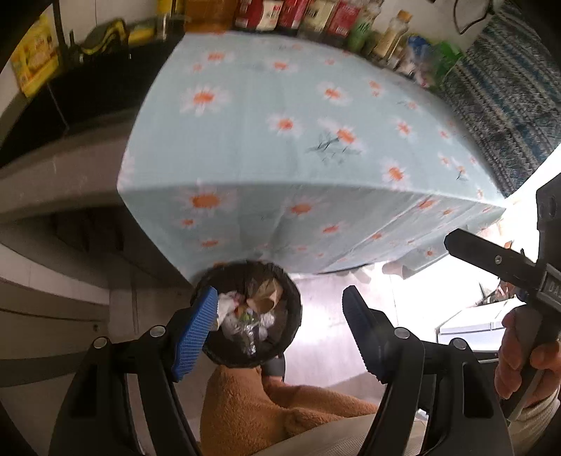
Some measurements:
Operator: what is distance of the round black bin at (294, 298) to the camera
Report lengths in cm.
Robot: The camera is 48 centimetres from the round black bin at (294, 298).
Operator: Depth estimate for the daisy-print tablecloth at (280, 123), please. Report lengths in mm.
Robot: It's roughly 212 millimetres from the lens.
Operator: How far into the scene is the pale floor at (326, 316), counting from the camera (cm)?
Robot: Depth: 103 centimetres.
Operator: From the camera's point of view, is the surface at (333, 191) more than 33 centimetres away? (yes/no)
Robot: no
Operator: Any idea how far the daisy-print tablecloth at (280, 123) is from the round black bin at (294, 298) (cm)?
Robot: Straight line: 38 centimetres.
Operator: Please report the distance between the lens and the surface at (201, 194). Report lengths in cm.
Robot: The surface at (201, 194) sits about 18 centimetres away.
